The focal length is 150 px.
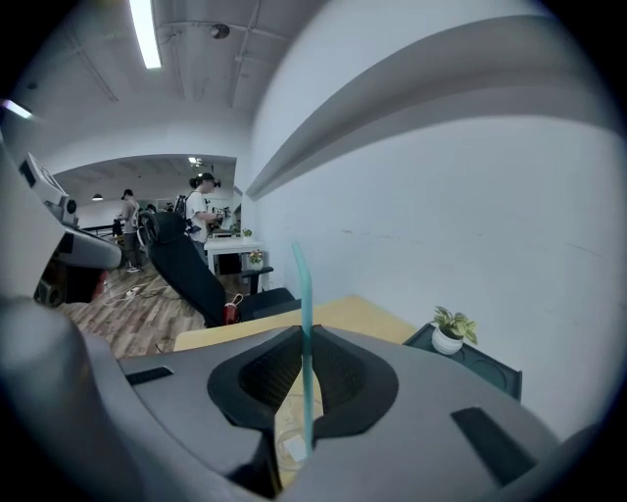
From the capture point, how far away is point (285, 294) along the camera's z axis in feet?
3.609

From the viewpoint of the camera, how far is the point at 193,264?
2.184 feet

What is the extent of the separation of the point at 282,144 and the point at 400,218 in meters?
0.793

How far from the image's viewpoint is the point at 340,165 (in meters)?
0.611

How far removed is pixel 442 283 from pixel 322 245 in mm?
542

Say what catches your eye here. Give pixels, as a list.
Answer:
- straw [305,324]

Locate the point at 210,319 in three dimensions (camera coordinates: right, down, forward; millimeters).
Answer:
(-448, 293, 545)

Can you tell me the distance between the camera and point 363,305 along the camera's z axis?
19.40 inches

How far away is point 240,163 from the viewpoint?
2.126 m

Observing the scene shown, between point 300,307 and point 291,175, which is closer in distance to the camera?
point 300,307

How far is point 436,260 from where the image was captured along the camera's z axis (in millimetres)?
328

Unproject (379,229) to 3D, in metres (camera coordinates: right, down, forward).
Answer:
(0.231, -0.077, 0.478)

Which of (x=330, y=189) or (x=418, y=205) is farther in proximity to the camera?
(x=330, y=189)

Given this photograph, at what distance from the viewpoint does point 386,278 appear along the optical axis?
1.520 ft

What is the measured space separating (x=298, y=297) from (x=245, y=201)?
6.616 feet

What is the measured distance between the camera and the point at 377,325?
0.389m

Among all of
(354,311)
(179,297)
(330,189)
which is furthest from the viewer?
(179,297)

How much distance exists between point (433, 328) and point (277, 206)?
134.8cm
